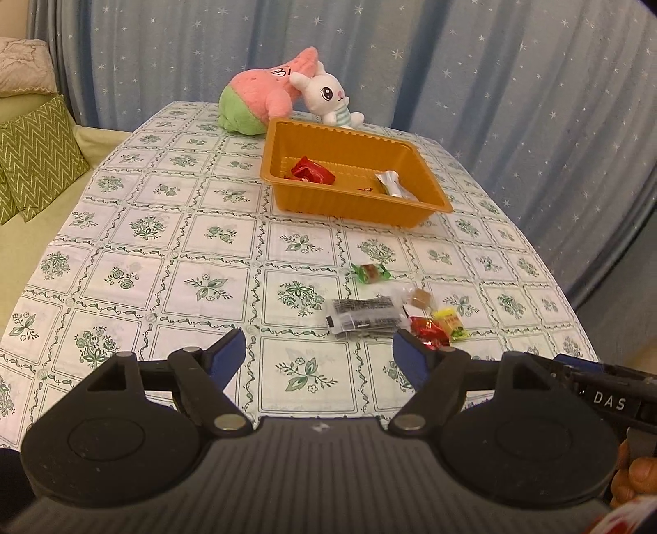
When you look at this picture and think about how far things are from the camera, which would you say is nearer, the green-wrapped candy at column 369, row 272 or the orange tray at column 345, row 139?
the green-wrapped candy

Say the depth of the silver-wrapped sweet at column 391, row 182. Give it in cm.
50 cm

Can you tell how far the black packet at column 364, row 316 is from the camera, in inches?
12 in

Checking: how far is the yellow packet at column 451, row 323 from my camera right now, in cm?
32 cm

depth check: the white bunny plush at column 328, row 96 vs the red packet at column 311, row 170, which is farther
the white bunny plush

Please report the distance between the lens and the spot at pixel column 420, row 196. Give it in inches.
19 in

